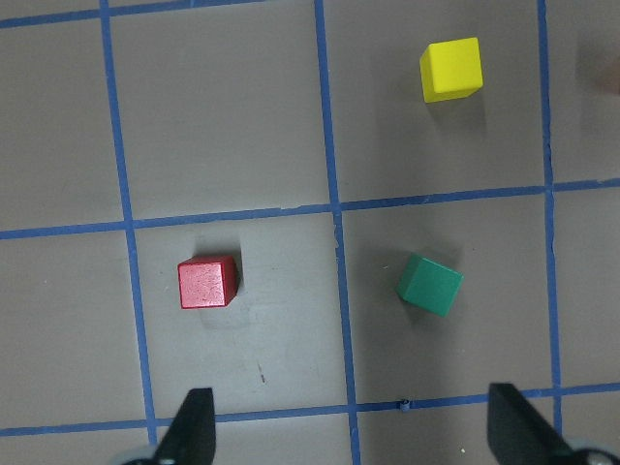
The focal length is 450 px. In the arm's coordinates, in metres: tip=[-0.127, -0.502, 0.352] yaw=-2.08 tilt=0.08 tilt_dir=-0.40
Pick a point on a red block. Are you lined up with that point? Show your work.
Red block: pixel (207, 278)
Where the gripper would land: (329, 273)
Error right in the picture ≈ -0.127 m
Error up in the picture ≈ 0.004 m
Picture right, in the arm's axes = (cos(yaw), sin(yaw)) = (cos(-2.08), sin(-2.08)) = (-0.487, -0.873)
Picture up, in the arm's axes = (-sin(yaw), cos(yaw)) = (0.873, -0.487)
Move = error right * picture right + error up * picture up = -0.127 * (-0.487, -0.873) + 0.004 * (0.873, -0.487) = (0.065, 0.109) m
Target = tip + move = (-0.127, -0.502) + (0.065, 0.109) = (-0.062, -0.393) m
Length of the move = sqrt(0.065^2 + 0.109^2) = 0.127 m
Lined up (within 0.02 m)? 0.127 >= 0.02, so no
